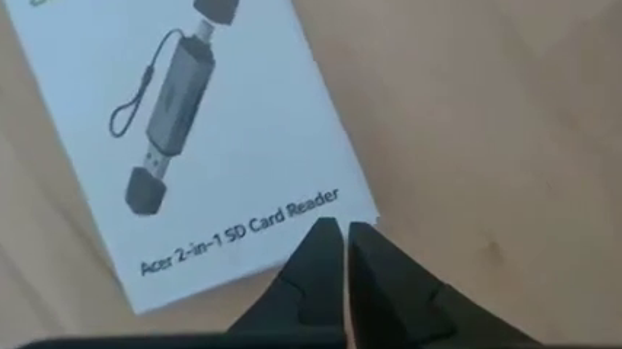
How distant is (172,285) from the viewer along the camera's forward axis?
6.04 inches

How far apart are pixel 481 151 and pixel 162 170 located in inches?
4.18

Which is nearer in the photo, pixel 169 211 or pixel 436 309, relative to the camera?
pixel 436 309

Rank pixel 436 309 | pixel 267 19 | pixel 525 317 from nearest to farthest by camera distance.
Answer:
pixel 436 309 → pixel 267 19 → pixel 525 317

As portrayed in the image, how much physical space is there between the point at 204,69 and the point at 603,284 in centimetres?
15.3

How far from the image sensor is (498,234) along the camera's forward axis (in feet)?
0.532

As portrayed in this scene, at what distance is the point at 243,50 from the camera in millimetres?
145

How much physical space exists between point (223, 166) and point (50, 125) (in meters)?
0.070

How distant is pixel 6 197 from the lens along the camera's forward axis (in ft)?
0.563

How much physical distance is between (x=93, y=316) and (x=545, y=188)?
0.551 feet

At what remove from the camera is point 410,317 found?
68 millimetres

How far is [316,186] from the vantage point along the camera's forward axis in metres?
0.148

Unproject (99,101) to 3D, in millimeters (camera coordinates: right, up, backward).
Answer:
(-68, 24, -149)

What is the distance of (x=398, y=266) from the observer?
0.079 m

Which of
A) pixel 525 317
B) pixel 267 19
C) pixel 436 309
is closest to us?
pixel 436 309

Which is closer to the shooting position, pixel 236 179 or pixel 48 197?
pixel 236 179

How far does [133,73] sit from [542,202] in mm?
143

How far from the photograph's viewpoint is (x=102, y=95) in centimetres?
14.9

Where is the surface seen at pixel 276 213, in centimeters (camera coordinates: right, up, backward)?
(-1.1, -1.2, -14.9)

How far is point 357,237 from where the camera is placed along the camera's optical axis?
9.2 centimetres

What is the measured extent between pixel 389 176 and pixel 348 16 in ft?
0.185

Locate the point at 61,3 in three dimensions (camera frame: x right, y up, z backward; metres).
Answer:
(-0.080, 0.055, -0.147)

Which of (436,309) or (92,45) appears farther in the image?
(92,45)
